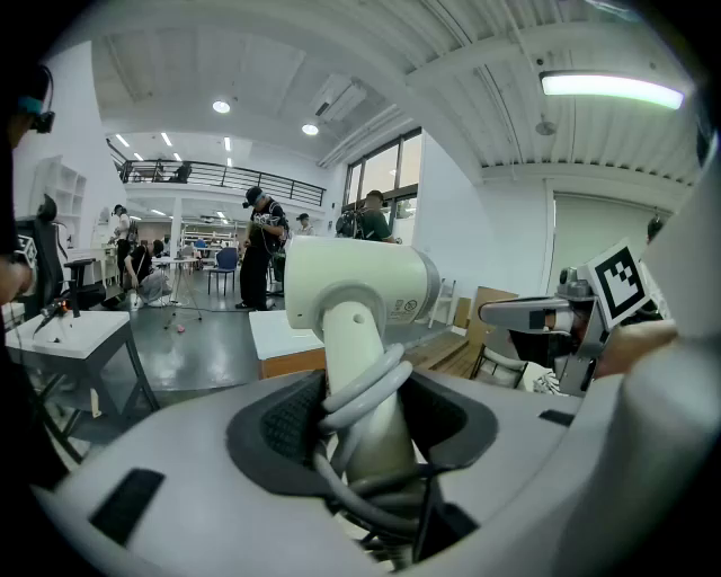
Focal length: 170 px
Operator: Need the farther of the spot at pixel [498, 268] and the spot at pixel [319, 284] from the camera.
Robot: the spot at pixel [498, 268]
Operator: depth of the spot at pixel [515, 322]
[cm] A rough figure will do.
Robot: roughly 15 cm
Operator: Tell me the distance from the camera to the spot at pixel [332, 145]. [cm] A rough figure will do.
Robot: roughly 512 cm
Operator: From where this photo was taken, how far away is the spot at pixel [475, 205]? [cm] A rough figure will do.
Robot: roughly 219 cm
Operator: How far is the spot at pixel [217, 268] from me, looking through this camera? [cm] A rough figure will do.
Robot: roughly 228 cm
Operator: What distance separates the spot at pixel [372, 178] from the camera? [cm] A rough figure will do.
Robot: roughly 459 cm
